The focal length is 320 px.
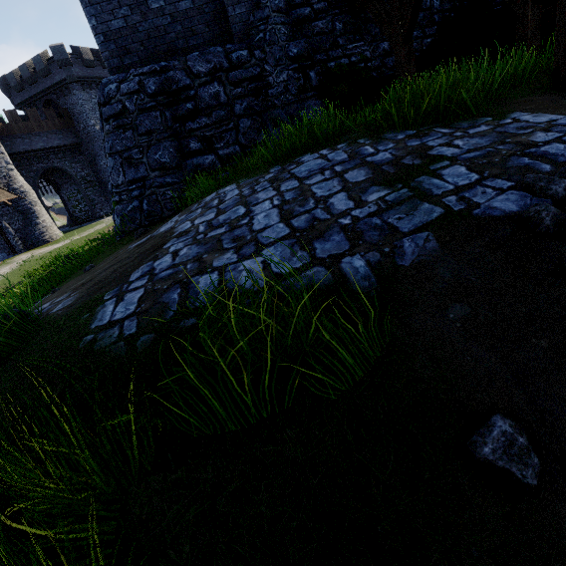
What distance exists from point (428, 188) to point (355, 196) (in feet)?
1.88

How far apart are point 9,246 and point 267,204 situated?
112 feet

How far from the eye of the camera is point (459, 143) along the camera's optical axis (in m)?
2.98

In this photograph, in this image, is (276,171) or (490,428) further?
(276,171)

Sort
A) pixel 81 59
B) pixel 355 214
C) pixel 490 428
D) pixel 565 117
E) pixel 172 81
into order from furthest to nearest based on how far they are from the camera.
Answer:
pixel 81 59
pixel 172 81
pixel 565 117
pixel 355 214
pixel 490 428

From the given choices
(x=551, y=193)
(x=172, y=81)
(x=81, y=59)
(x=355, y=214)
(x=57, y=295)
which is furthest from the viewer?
(x=81, y=59)

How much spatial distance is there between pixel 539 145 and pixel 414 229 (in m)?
1.35

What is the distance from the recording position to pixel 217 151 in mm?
8138

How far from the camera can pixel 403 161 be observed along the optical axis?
3.03m

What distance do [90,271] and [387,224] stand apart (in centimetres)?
467

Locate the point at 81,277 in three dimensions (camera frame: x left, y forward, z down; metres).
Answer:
(3.17, 4.90, -0.09)

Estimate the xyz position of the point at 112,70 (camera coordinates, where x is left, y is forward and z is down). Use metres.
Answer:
(4.40, 7.86, -5.49)

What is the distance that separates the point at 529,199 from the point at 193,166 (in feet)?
24.9

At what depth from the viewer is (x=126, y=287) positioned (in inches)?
108

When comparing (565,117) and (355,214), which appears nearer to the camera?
(355,214)

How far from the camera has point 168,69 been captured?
301 inches

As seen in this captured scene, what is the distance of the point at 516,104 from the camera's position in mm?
3667

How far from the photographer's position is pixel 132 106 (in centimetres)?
726

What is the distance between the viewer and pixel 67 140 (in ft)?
112

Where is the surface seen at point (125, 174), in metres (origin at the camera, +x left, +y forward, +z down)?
(3.92, 7.67, -2.69)

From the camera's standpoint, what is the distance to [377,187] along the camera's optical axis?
277 centimetres

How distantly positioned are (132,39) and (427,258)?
9520 mm

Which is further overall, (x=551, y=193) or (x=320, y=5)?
(x=320, y=5)
